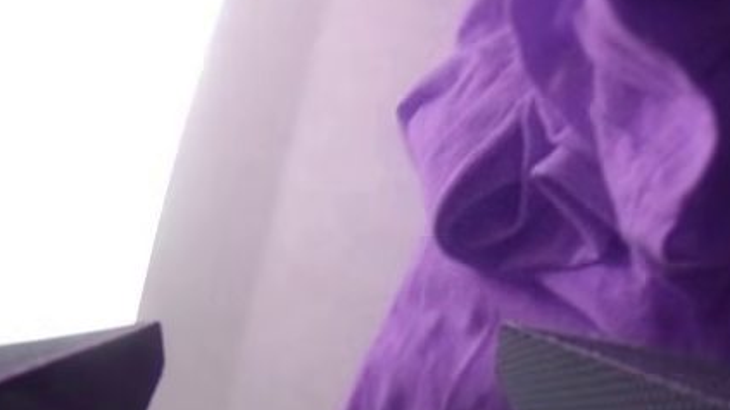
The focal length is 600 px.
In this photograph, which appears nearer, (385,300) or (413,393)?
(413,393)

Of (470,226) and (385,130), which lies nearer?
(470,226)

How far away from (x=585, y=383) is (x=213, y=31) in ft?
1.555

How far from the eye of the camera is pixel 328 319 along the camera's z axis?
33.8 centimetres

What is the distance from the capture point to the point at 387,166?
0.345 metres

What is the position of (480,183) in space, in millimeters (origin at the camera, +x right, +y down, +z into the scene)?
(41, -8, 211)

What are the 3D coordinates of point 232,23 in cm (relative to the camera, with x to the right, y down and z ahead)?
(-11.1, -15.3, 47.6)

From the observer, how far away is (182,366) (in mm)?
400

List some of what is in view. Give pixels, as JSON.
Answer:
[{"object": "shirt", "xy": [644, 109]}]

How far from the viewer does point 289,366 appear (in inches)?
13.59

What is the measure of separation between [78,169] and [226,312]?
0.843 ft

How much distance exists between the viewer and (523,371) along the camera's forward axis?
10.4 centimetres

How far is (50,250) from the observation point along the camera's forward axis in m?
0.510

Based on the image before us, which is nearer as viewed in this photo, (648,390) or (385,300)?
(648,390)

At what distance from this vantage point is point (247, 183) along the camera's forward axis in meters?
0.410

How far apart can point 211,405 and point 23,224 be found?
26.9 cm

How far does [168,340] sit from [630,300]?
1.108 feet

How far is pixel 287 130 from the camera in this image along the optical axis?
401 millimetres
